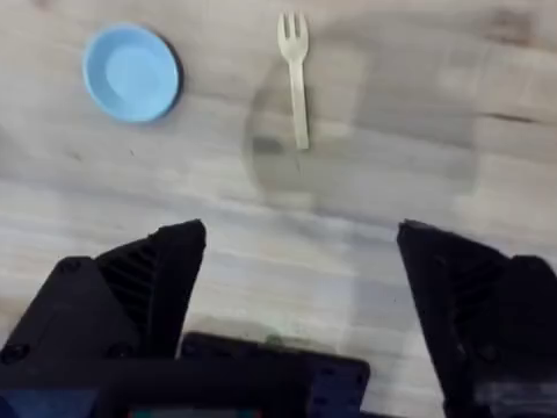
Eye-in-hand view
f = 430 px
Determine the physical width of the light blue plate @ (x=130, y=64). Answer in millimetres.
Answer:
Roughly 79 millimetres.
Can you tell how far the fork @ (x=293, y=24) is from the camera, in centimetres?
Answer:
Roughly 34.4 centimetres.
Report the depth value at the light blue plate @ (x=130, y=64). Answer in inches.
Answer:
Roughly 13.9 inches.
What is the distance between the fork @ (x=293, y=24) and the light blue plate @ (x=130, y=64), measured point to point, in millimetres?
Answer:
Roughly 139 millimetres.
